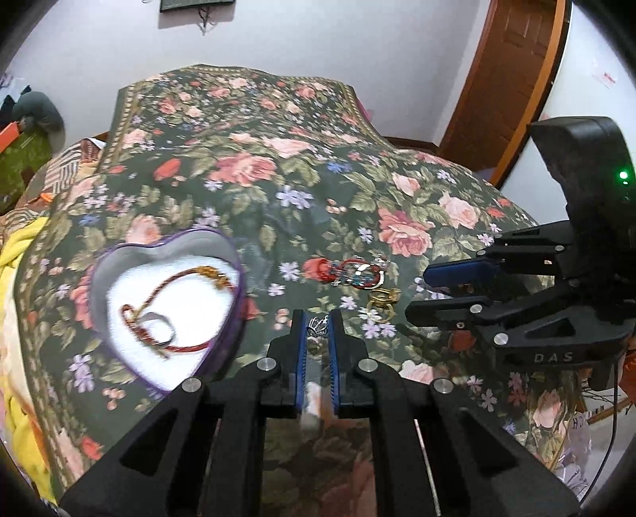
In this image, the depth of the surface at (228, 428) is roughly 5 cm.
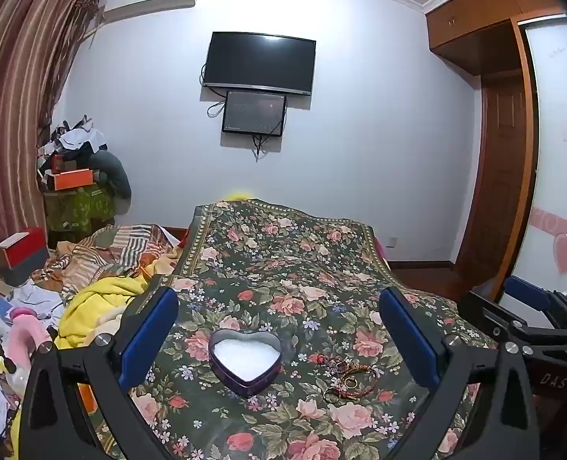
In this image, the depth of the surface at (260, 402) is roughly 24 cm.
